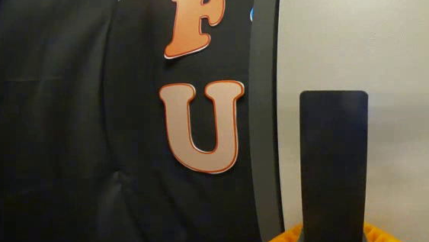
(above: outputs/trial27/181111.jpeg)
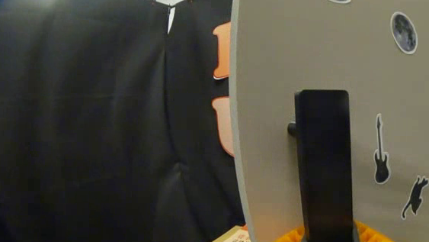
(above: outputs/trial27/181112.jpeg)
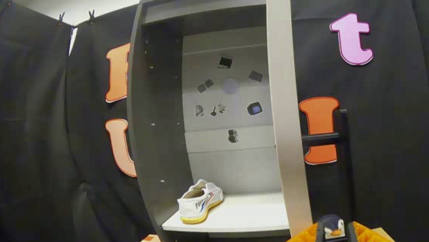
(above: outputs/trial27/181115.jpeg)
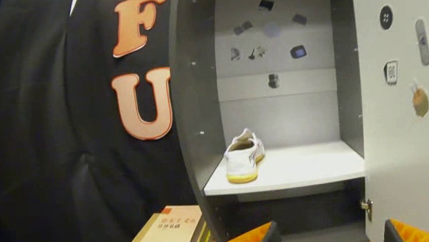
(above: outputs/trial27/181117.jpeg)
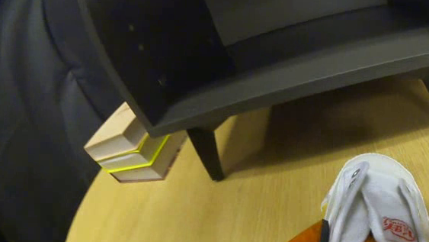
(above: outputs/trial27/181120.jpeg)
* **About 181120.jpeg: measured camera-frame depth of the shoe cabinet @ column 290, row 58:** 257 millimeters.
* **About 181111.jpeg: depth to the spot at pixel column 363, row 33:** 117 millimeters.
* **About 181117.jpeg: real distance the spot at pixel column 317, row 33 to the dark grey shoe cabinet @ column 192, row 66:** 401 millimeters.
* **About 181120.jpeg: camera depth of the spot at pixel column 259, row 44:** 362 millimeters.
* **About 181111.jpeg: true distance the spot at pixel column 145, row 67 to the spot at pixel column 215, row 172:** 492 millimeters.
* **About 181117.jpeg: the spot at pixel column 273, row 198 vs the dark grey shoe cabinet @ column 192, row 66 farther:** The spot at pixel column 273, row 198.
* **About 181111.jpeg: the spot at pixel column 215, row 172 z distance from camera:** 742 millimeters.
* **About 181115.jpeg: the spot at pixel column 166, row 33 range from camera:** 757 millimeters.
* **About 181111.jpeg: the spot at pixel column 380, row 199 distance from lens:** 118 millimeters.
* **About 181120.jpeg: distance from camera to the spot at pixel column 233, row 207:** 276 millimeters.
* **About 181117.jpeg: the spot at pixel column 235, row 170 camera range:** 509 millimeters.
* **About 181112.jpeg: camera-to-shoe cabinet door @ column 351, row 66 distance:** 166 millimeters.
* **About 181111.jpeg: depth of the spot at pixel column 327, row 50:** 129 millimeters.
